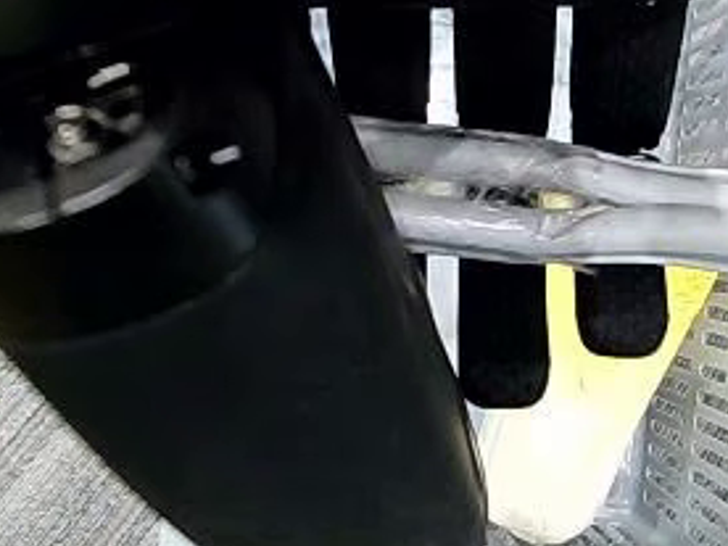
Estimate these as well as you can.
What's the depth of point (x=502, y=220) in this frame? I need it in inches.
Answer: 4.1
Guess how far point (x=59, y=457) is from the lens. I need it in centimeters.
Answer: 66.2
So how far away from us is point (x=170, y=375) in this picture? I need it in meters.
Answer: 0.066
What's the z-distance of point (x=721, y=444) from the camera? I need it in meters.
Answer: 0.356
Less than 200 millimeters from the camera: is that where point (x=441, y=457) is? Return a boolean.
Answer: True
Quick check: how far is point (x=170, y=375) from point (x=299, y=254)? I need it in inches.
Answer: 0.6
